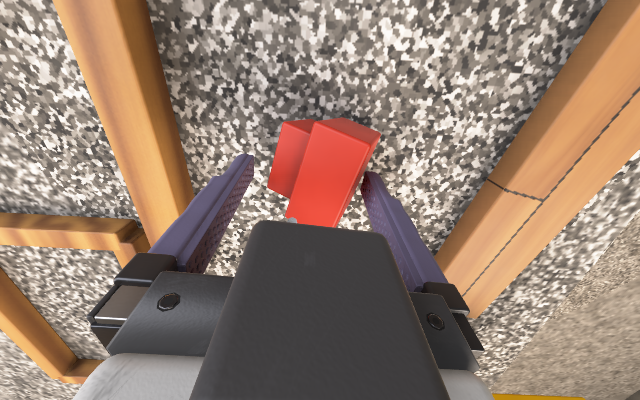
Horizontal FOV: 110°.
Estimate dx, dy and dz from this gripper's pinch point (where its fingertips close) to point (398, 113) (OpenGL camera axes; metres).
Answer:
(0.070, 0.048, -0.009)

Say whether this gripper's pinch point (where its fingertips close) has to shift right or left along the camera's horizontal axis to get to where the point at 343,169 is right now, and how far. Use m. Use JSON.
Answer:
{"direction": "right", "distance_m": 0.021}

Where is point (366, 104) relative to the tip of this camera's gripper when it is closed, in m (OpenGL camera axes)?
(0.044, 0.054, -0.007)

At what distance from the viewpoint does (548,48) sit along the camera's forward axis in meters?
0.154

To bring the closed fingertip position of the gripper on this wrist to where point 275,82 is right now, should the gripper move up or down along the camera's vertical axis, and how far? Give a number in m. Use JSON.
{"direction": "up", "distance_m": 0.068}

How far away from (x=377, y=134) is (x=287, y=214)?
0.083 m

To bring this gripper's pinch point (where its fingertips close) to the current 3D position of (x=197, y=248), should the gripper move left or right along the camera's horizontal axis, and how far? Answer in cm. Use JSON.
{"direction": "left", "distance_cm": 3.7}

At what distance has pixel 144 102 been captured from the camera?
15.0 centimetres

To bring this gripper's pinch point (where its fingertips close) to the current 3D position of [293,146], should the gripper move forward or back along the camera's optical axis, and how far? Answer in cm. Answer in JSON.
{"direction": "back", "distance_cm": 2.7}

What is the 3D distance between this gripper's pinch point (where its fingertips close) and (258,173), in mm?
60

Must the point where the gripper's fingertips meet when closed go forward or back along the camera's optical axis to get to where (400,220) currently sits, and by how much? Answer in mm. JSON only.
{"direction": "back", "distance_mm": 52}

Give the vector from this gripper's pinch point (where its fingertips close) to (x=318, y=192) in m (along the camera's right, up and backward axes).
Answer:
(0.007, -0.015, 0.032)

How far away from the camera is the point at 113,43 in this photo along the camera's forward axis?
0.441 feet

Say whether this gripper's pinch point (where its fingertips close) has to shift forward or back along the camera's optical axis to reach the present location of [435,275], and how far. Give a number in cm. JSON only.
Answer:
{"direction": "back", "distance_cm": 8.0}

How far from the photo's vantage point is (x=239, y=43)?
6.21 inches

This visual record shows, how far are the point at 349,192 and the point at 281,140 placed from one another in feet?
0.177

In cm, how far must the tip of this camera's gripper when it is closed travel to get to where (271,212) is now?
7.6

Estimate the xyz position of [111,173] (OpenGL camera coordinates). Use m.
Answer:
(-0.193, 0.025, -0.208)

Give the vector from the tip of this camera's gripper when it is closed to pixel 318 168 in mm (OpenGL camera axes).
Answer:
(7, -2, 37)

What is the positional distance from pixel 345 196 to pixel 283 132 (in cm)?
5.5
